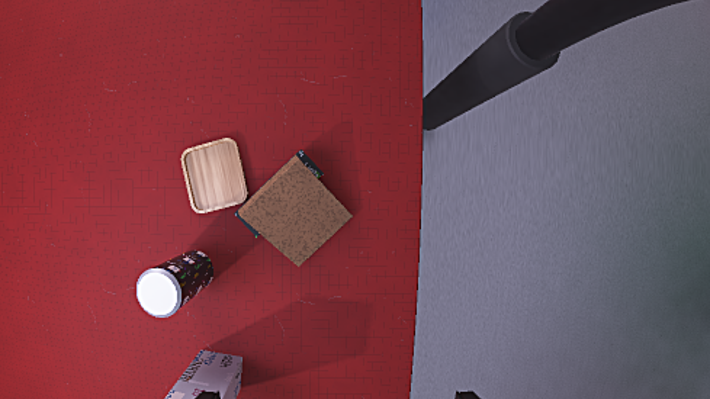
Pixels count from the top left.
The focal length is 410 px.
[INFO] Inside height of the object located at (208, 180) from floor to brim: 0.8 cm
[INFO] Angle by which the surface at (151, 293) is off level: 0°
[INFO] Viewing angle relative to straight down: 4°
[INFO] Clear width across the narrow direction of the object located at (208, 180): 6.9 cm
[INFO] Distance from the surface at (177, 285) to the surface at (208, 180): 16.6 cm
